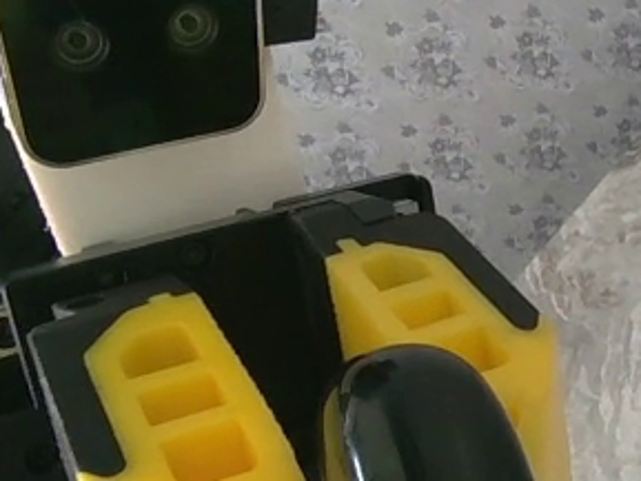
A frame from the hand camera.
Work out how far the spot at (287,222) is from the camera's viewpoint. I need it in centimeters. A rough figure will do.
16
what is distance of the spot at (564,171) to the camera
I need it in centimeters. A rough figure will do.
75
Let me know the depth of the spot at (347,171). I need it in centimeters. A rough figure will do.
73
